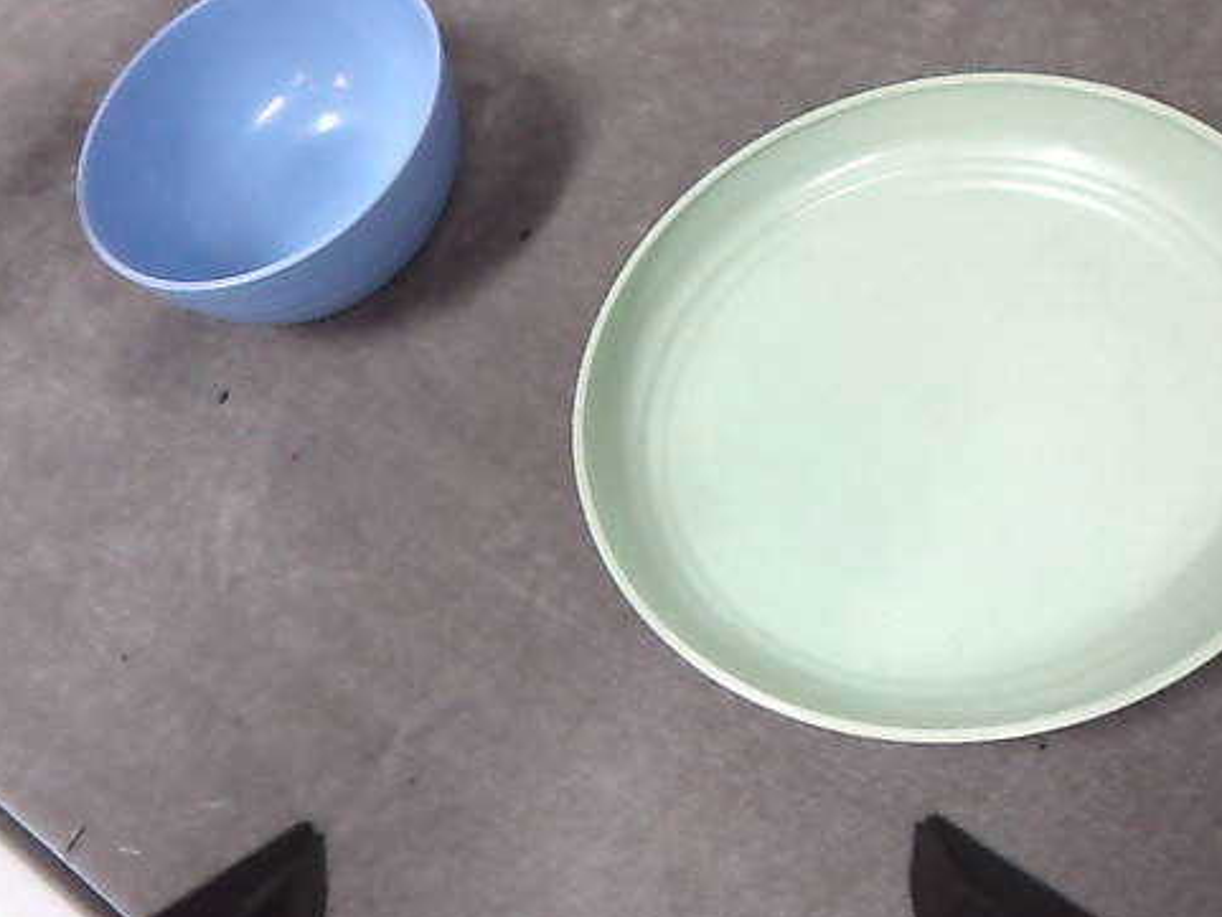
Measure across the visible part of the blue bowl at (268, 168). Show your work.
Physical span ≈ 13.4 cm
Edge pixels: (82, 149), (458, 149)
Apparent span = 458 - 82 = 376 px
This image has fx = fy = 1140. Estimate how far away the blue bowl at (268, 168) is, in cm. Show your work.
Distance from the camera = focal length · physical span / apparent span = 1140 · 13.4 / 376 = 40.6 cm
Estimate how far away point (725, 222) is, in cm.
36.3
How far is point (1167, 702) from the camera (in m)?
0.284
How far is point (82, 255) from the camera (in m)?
0.465
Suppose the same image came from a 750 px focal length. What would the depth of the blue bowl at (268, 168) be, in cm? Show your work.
Distance from the camera = focal length · physical span / apparent span = 750 · 13.4 / 376 = 26.7 cm
